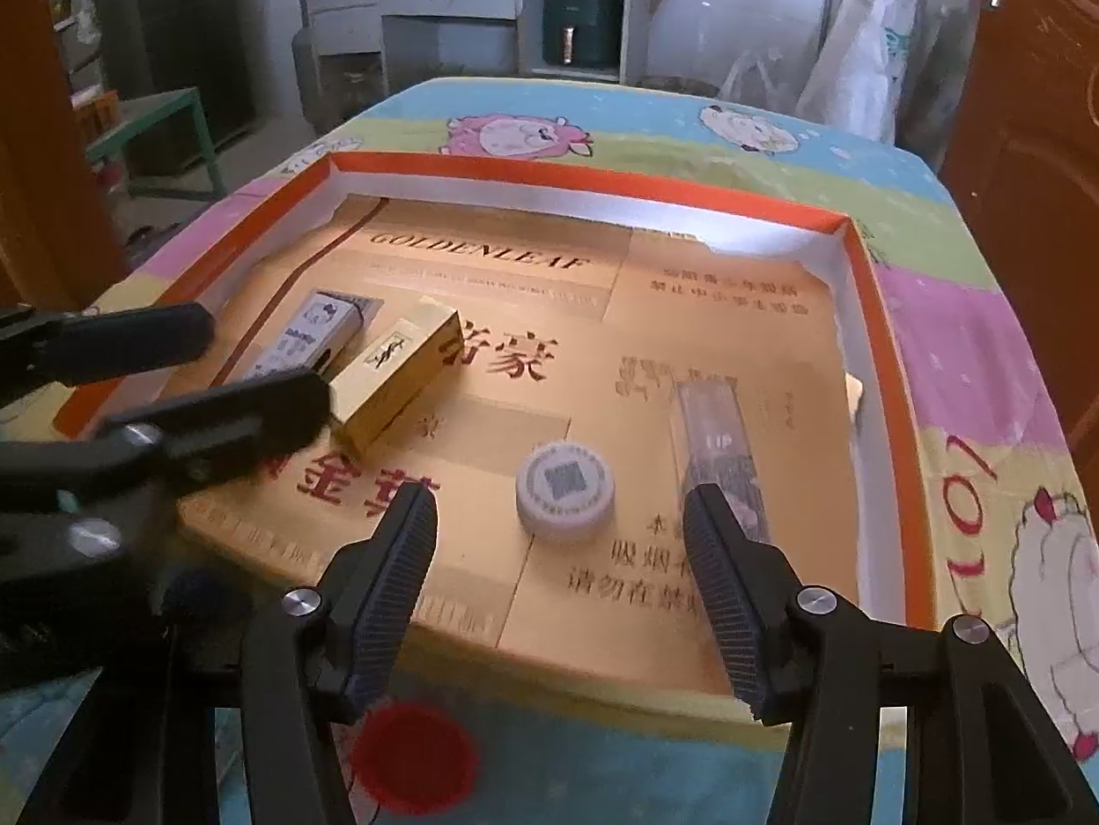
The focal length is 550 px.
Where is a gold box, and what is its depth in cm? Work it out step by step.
Position in the image: (394, 381)
Opposite edges: (364, 348), (417, 398)
Span in the image = sqrt((417 - 364)^2 + (398 - 348)^2) = 73 px
True span ≈ 2.6 cm
Distance from the camera = focal length * true span / span in the image = 550 * 2.6 / 73 = 19.6 cm
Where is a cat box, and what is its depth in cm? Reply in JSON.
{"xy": [311, 337], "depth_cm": 19.6}
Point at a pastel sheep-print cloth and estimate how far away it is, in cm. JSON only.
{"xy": [980, 367], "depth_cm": 21.4}
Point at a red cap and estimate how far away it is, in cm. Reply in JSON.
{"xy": [416, 760], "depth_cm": 10.0}
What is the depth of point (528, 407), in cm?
18.9
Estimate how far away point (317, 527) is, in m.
0.155
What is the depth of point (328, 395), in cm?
11.2
